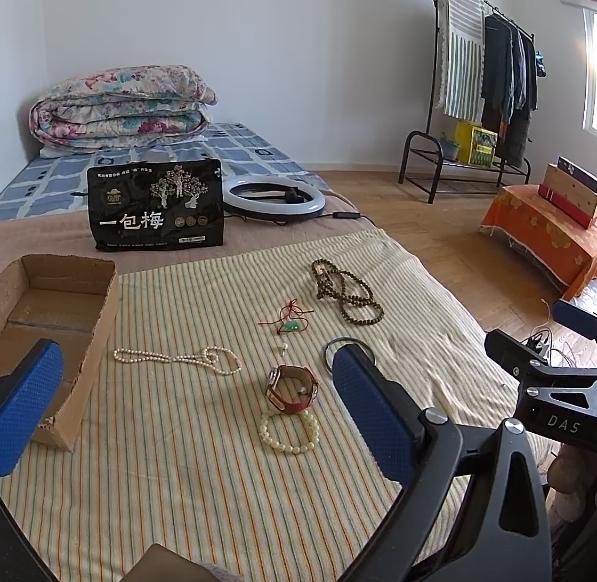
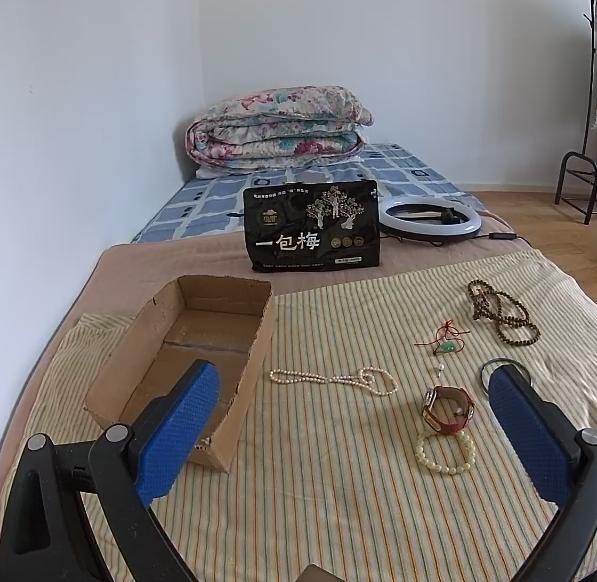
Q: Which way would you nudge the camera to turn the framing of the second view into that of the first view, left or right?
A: right
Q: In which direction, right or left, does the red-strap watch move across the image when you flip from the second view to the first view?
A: left
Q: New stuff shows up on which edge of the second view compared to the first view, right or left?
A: left
